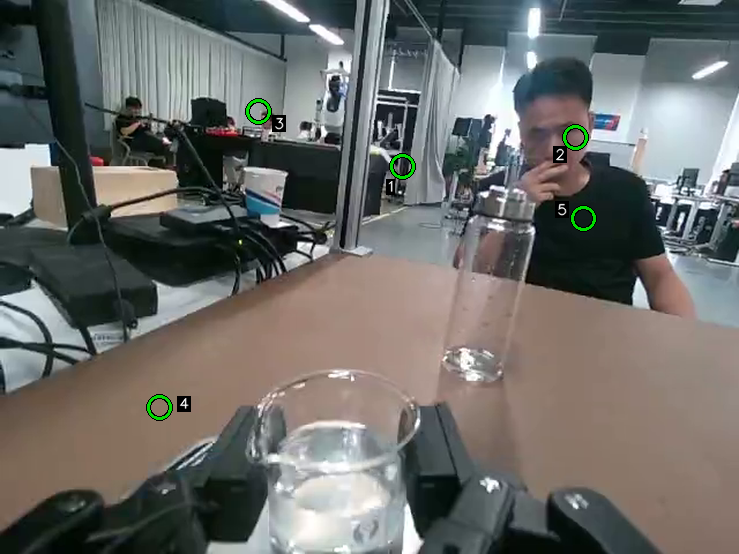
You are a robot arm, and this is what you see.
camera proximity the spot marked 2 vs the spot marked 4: the spot marked 4
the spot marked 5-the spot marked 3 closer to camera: the spot marked 5
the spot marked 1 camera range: 6.05 m
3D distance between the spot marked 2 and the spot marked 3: 5.71 m
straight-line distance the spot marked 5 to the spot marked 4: 1.11 m
